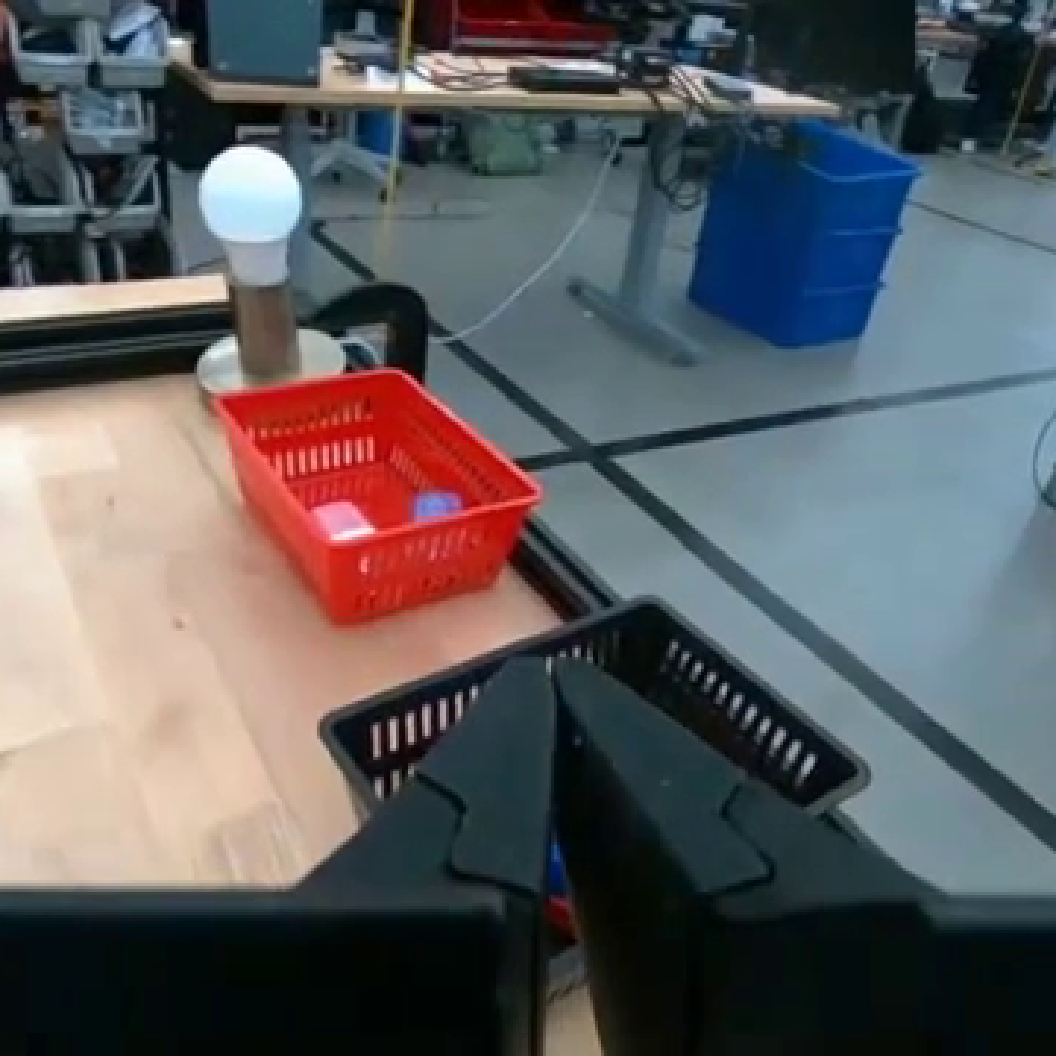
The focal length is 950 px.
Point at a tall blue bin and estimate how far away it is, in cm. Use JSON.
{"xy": [811, 192], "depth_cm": 285.3}
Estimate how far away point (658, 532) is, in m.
2.103
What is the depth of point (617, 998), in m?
0.077
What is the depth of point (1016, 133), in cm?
547.7
